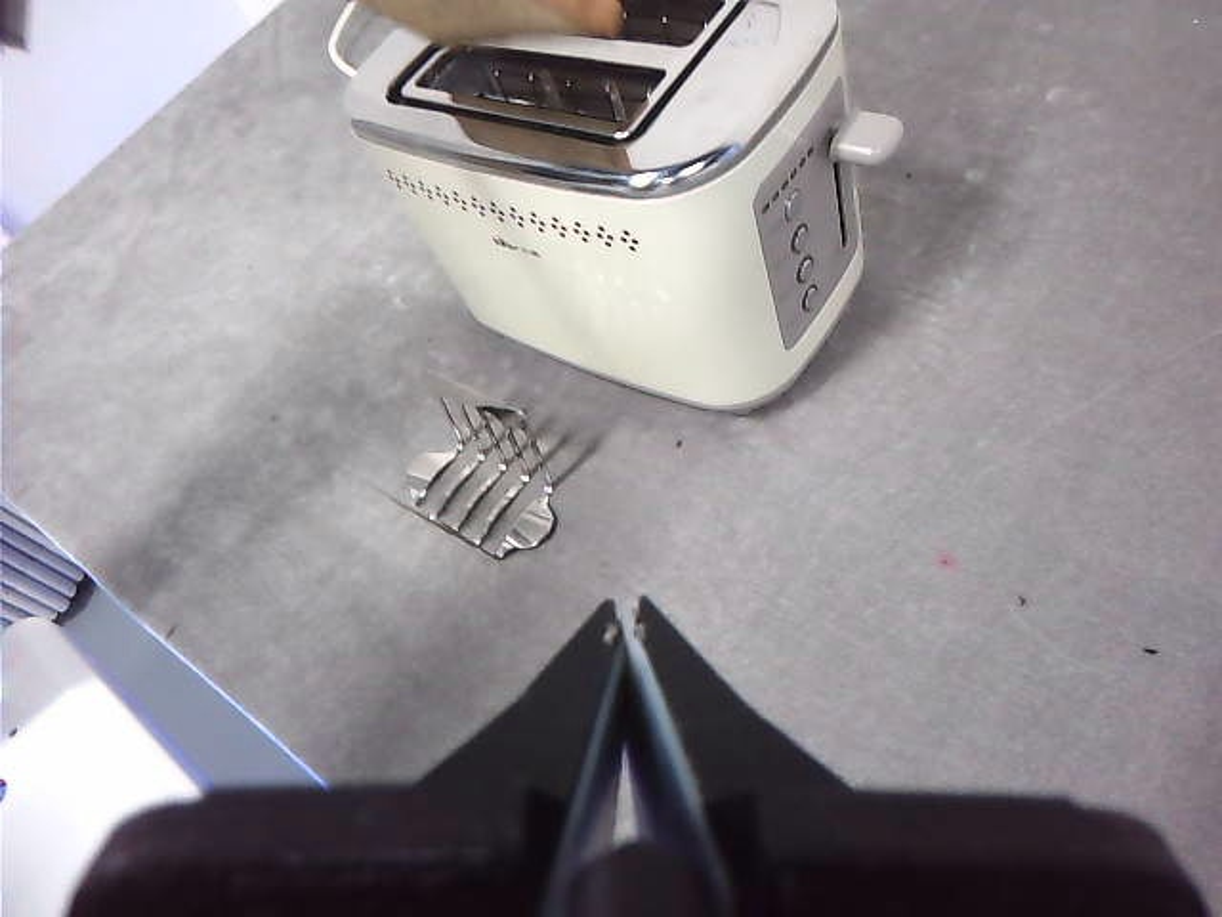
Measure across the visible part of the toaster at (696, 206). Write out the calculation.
True size ≈ 23.9 cm
Edge pixels: (407, 206), (858, 206)
Size in pixels = 858 - 407 = 451 px
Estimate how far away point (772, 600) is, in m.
0.42
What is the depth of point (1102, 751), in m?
0.35
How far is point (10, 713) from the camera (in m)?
0.52
